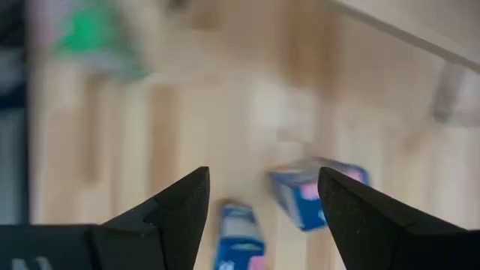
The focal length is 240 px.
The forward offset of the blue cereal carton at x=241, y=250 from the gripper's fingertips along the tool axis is 6.7 cm.
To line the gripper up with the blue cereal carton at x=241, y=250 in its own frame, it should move 1.1 cm left and 11.1 cm down.
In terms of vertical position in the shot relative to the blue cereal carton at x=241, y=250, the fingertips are further up.
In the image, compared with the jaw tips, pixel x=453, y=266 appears lower.
